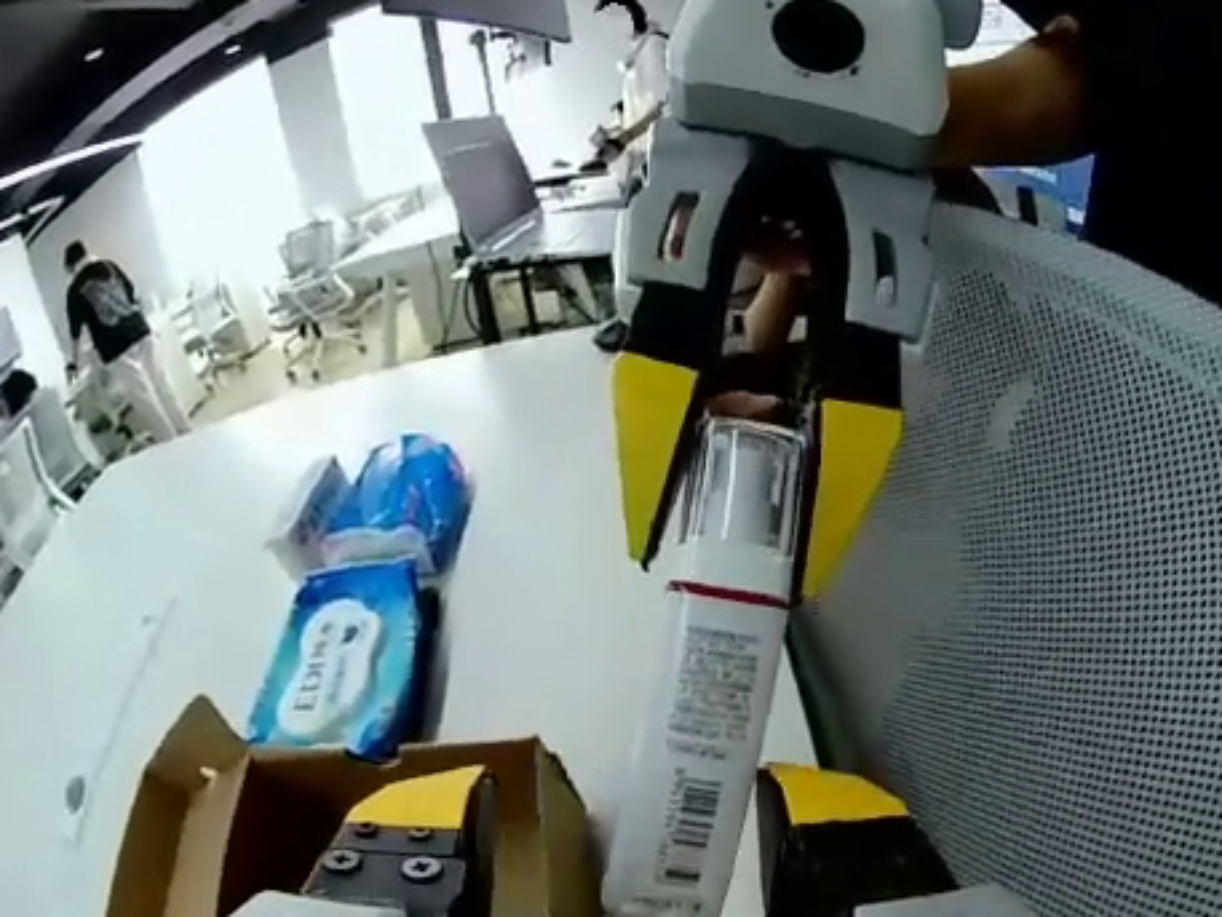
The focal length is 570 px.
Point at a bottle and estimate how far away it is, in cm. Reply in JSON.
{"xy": [731, 584], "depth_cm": 12.0}
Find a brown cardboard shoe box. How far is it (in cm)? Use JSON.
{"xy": [231, 822], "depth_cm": 18.3}
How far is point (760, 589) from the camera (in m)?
0.12
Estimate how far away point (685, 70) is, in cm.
11.3
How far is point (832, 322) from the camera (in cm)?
13.5
